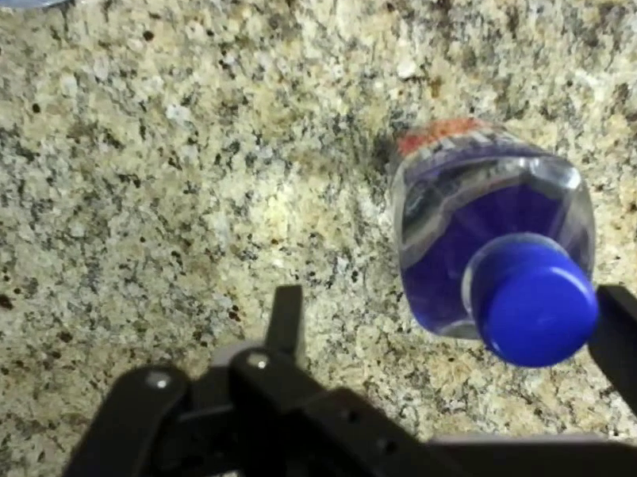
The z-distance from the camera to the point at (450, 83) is 299 millimeters.
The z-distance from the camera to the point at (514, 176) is 170 millimeters.
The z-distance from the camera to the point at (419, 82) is 300 millimeters.
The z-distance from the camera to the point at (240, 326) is 350 millimeters.
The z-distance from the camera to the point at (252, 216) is 329 millimeters.
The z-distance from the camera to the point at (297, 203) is 325 millimeters.
